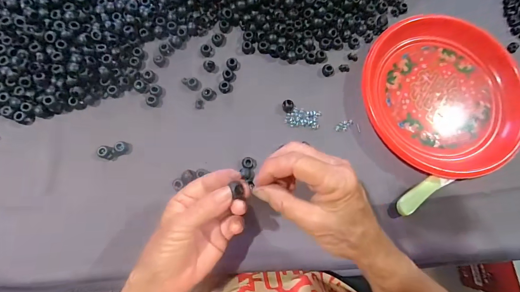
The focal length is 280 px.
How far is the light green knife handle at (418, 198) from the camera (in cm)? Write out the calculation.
Opposite edges: (398, 213), (437, 177)
True size ~ 7.0 cm
Apparent size = sqrt((437 - 398)**2 + (213 - 177)**2) = 53 px
Distance from the camera = focal length * true size / apparent size = 280 * 7.0 / 53 = 37.0 cm
